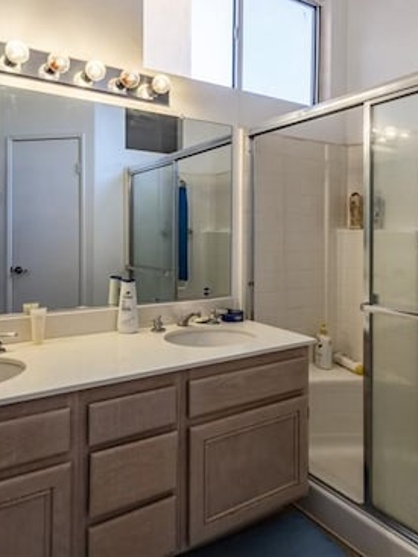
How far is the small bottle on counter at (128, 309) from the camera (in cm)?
198.3
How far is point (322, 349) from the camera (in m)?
2.703
